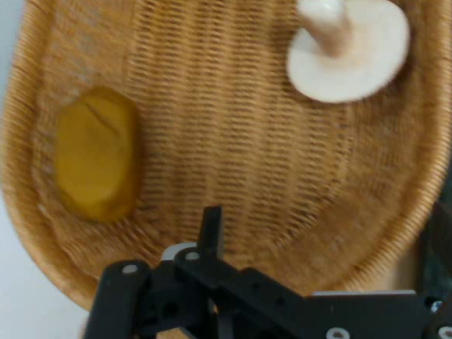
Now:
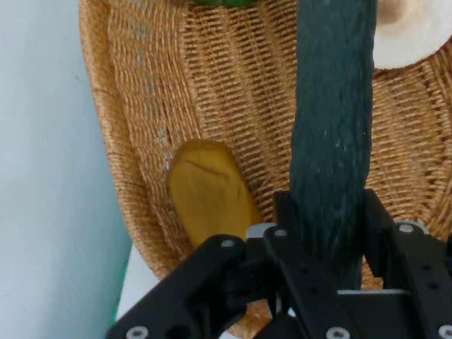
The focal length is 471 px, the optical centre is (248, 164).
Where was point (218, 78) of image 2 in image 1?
[162, 41]
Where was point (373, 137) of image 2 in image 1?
[275, 154]
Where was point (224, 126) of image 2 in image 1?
[147, 89]
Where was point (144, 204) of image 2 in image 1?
[26, 127]
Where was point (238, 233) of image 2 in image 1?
[103, 189]
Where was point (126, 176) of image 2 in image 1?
[20, 93]
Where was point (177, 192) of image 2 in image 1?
[63, 128]
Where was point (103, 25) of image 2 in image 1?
out of view
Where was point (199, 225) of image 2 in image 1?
[70, 167]
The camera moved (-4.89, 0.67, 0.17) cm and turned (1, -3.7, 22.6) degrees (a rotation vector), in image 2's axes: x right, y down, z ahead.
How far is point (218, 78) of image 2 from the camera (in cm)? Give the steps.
In image 1: (162, 41)
Lens distortion: small
Without the rotation = (162, 41) rotated by (-1, 3.7, -22.6) degrees = (154, 87)
Shift in x = 154 - 218 = -64 px
Pixels from centre = 154 - 248 = -94 px
Depth = (focal length · move right - pixels from centre · move ahead) / shift = (471 · (-4.89) - (-94) · 0.17) / (-64) = (-2303.19 - (-15.98)) / (-64) = -2287.21 / (-64) = 35.7 cm
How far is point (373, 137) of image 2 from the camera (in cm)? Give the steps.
In image 1: (275, 154)
Lens distortion: small
Without the rotation = (275, 154) rotated by (-1, 3.7, -22.6) degrees = (301, 146)
Shift in x = 301 - 373 = -72 px
Pixels from centre = 301 - 248 = 53 px
Depth = (focal length · move right - pixels from centre · move ahead) / shift = (471 · (-4.89) - 53 · 0.17) / (-72) = (-2303.19 - 9.01) / (-72) = -2312.2 / (-72) = 32.1 cm
